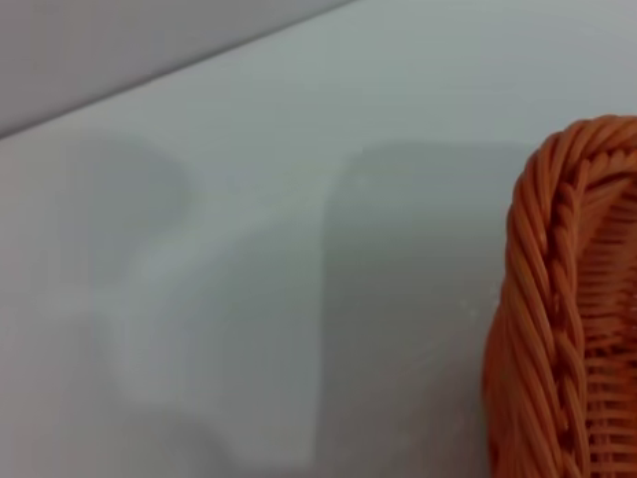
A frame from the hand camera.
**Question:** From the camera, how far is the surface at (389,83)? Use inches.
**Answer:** ~12.2 inches

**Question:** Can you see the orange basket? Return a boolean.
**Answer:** True

